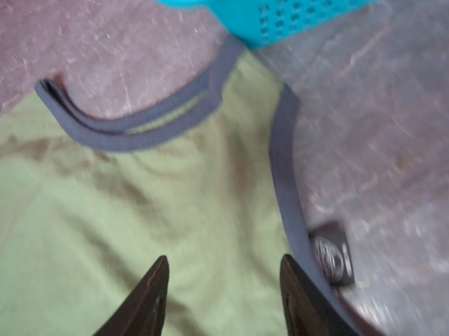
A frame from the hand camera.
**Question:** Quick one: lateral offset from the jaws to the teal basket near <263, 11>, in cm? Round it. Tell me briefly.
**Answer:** Roughly 3 centimetres right.

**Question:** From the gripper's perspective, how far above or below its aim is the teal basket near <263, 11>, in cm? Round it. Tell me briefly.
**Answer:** Estimate: 11 centimetres up.

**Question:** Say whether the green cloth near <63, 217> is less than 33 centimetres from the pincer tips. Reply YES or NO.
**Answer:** YES

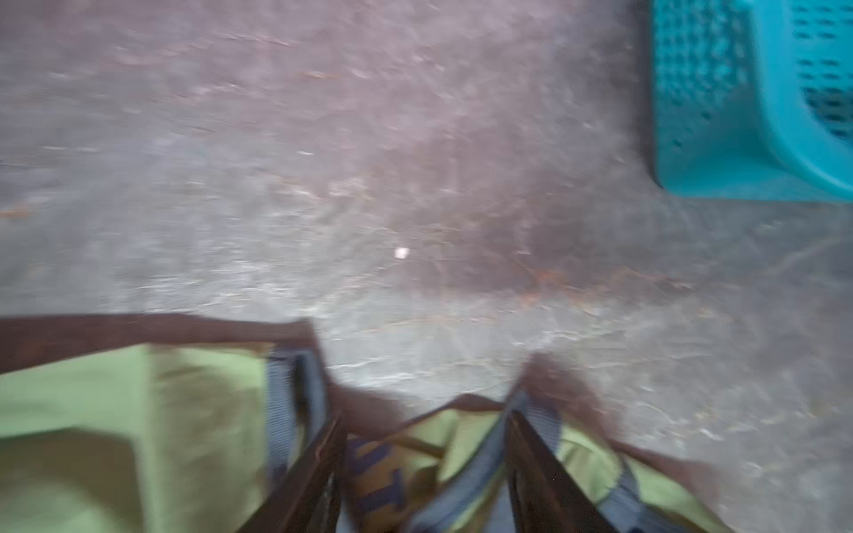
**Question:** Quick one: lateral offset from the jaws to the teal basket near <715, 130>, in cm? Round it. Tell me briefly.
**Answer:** Roughly 13 centimetres right.

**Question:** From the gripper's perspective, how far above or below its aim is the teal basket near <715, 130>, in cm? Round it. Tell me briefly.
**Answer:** Estimate: 8 centimetres up.

